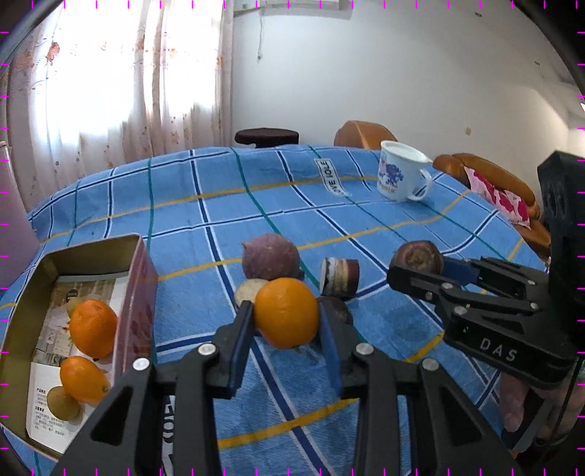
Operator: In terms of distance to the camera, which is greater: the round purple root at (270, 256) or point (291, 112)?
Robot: Point (291, 112)
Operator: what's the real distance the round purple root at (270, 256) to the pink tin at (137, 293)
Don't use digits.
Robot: Ten centimetres
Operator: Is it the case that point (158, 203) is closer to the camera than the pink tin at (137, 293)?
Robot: Nope
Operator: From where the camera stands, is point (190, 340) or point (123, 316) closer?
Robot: Point (123, 316)
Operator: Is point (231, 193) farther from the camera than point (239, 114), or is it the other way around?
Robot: Point (239, 114)
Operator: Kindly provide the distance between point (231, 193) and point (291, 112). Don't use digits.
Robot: Two hundred twenty-four centimetres
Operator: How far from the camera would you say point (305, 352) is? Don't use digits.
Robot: Fifteen centimetres
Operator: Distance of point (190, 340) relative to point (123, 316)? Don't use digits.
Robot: Six centimetres
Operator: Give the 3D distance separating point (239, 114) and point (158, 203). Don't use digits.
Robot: Two hundred thirty-two centimetres
